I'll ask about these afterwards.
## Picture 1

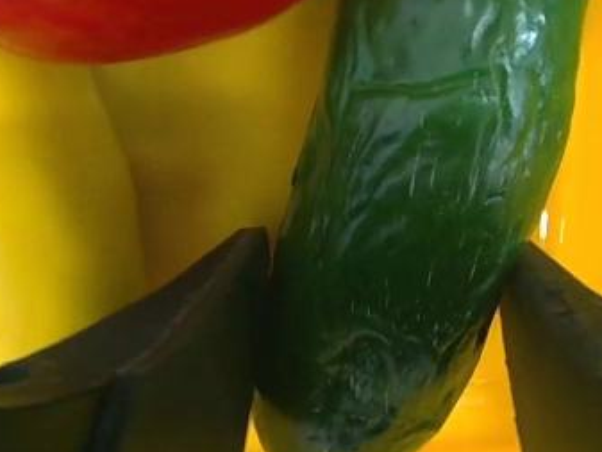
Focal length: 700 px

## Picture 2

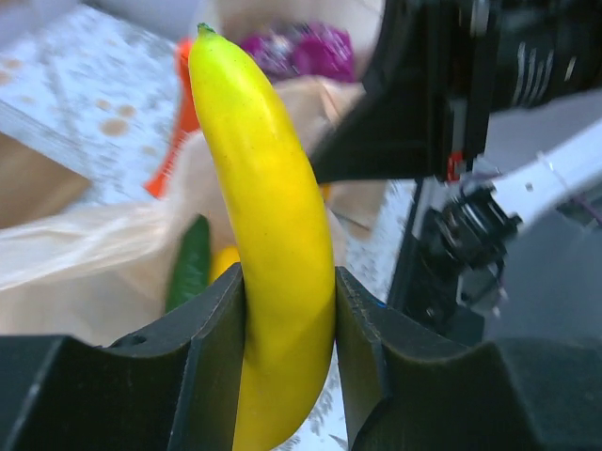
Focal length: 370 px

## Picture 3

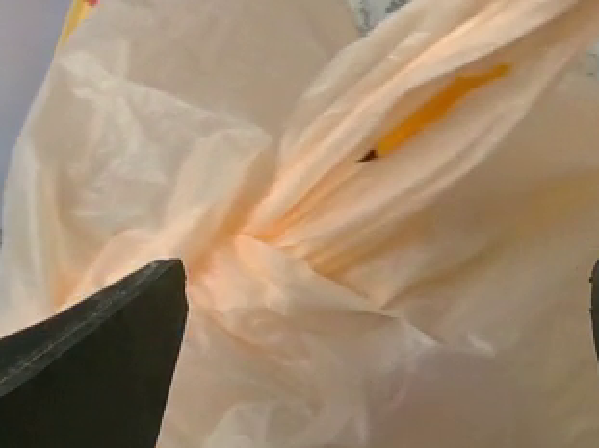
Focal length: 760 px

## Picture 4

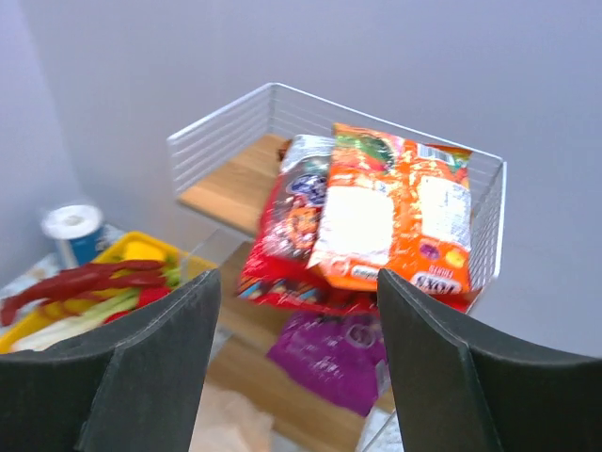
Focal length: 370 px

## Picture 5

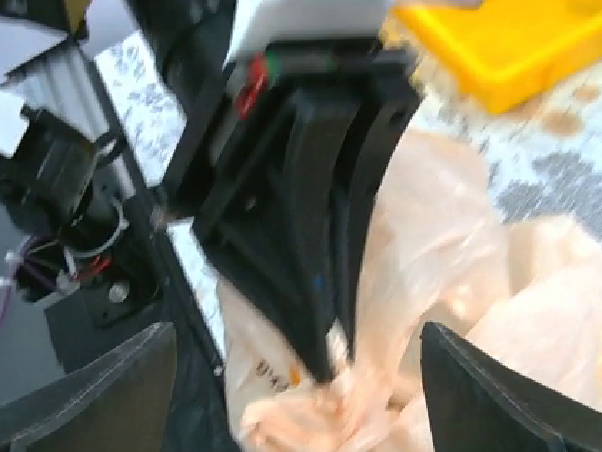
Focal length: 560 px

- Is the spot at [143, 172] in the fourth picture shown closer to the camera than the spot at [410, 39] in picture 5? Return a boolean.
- false
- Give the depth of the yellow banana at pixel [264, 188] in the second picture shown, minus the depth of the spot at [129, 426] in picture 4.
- 36 mm
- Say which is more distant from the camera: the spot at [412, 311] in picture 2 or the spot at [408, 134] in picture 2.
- the spot at [412, 311] in picture 2
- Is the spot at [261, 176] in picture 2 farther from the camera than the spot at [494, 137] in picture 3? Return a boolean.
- false
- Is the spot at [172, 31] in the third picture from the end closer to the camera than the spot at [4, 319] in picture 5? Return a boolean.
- true
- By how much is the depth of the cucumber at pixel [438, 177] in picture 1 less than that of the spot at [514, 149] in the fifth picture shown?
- 383 mm
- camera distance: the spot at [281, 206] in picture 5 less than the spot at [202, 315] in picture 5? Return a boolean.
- true
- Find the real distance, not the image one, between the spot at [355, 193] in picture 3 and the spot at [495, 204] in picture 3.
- approx. 35 mm
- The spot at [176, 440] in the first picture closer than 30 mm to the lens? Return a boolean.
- false
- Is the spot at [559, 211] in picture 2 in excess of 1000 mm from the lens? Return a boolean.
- false
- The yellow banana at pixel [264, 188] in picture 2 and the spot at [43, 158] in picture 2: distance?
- approx. 506 mm
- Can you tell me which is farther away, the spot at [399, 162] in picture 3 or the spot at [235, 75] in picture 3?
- the spot at [235, 75] in picture 3
